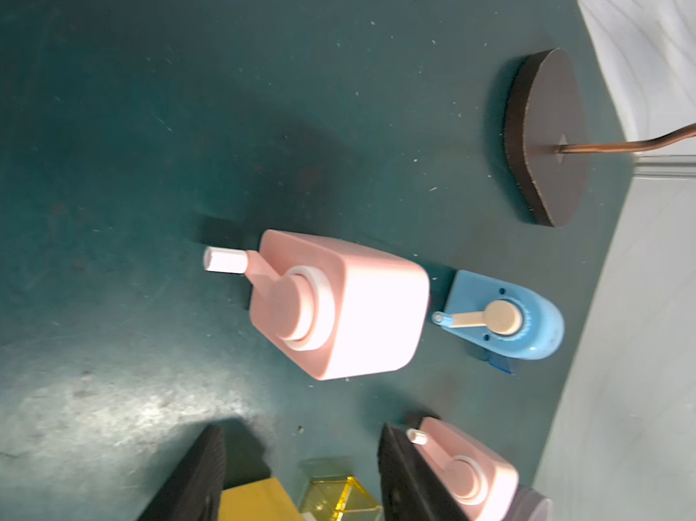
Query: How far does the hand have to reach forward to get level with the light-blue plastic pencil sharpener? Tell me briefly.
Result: The light-blue plastic pencil sharpener: 16.7 cm.
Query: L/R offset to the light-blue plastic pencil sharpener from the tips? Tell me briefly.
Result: Roughly 15.9 cm to the right for the light-blue plastic pencil sharpener.
